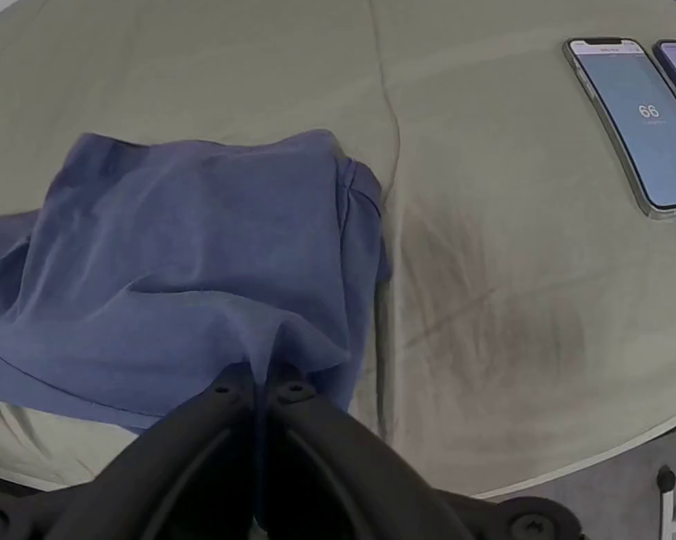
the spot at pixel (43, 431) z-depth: 18.2 centimetres.
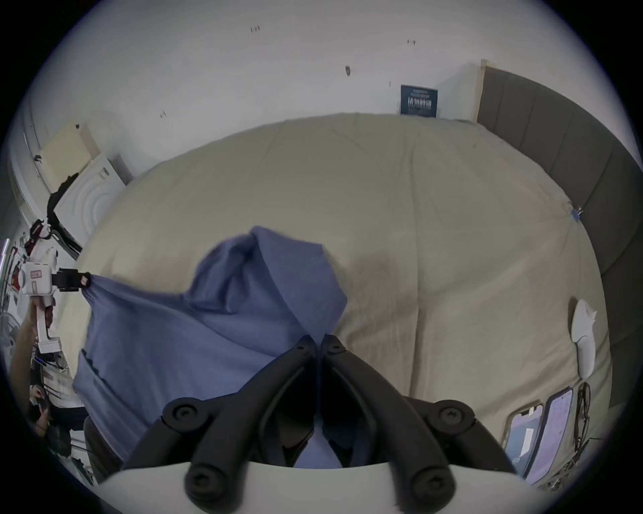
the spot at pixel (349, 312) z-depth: 19.0 centimetres.
